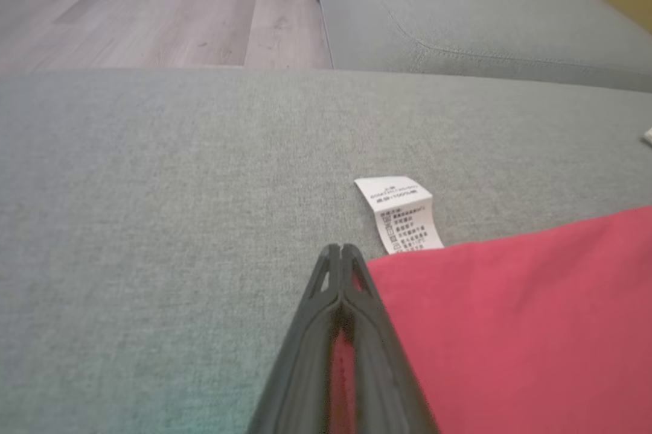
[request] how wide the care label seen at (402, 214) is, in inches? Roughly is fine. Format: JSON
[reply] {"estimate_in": 1}
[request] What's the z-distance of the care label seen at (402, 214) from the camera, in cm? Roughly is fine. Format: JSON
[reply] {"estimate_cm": 13}
